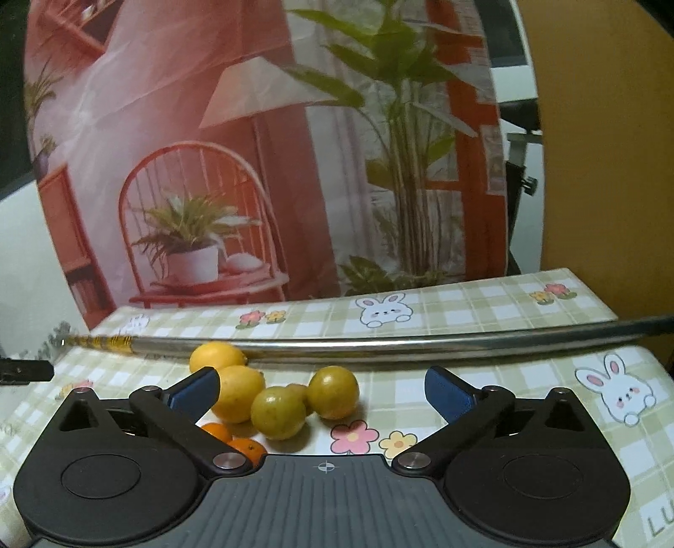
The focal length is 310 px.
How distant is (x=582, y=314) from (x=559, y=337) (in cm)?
11.2

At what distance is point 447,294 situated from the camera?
472 mm

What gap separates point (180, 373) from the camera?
0.406 meters

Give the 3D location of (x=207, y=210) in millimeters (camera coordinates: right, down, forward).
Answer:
(-277, -198, 700)

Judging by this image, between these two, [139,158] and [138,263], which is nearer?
[139,158]

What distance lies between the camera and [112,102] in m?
0.569

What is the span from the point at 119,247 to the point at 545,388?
98.3 centimetres

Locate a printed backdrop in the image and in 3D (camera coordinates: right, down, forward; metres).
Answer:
(261, 139), at (-0.133, -0.334, 0.616)

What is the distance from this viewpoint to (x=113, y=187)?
679 mm

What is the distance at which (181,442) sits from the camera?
61 millimetres

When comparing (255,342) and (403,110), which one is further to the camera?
(403,110)

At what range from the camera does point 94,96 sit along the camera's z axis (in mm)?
558

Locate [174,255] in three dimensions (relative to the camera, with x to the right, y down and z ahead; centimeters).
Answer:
(-39.0, -10.1, 76.0)

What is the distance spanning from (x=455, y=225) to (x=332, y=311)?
14.76 inches

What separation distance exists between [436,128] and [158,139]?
0.638 metres

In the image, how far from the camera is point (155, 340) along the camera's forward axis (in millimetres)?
450

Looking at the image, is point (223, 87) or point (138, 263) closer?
point (223, 87)

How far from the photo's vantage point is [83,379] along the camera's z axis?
1.380ft
